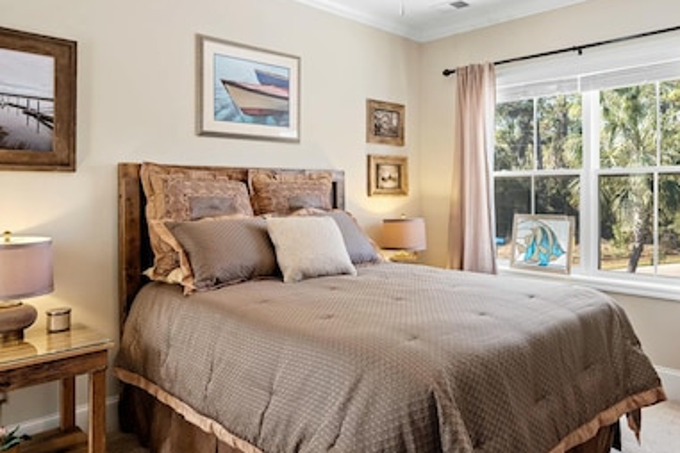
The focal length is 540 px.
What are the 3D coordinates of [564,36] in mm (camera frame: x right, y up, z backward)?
(1633, 1380, -3712)

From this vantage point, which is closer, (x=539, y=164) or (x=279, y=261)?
(x=279, y=261)

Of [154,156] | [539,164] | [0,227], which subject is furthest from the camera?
[539,164]

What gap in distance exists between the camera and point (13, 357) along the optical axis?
2308 millimetres

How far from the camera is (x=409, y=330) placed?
6.17ft

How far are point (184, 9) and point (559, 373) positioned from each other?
287 centimetres

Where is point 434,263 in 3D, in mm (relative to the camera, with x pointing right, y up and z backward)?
(839, -312, -4714)

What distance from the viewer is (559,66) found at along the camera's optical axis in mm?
3761

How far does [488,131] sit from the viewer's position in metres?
4.14

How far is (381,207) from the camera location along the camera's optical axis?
14.8 feet

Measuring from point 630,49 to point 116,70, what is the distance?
3.19 metres

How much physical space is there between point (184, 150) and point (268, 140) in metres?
0.60

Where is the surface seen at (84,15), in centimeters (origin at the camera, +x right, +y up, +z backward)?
(-134, 113, -292)

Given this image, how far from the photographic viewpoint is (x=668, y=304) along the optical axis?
3316mm

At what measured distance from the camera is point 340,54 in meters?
4.14

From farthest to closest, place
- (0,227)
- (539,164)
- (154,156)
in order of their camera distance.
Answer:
1. (539,164)
2. (154,156)
3. (0,227)

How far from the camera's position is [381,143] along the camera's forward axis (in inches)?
176

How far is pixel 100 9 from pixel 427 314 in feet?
7.84

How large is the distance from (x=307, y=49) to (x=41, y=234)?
83.7 inches

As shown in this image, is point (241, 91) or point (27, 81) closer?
point (27, 81)

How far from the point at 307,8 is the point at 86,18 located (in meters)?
1.56

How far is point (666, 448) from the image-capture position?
2.69m

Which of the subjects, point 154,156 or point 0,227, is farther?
point 154,156
